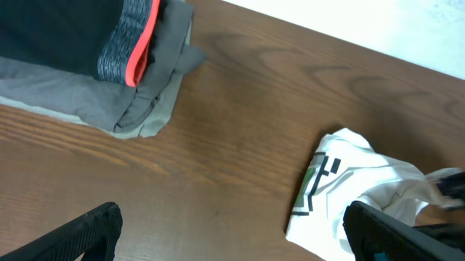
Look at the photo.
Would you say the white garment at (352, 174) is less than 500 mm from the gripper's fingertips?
yes

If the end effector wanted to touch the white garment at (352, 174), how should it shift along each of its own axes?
right by 180 mm, down by 144 mm, forward by 221 mm

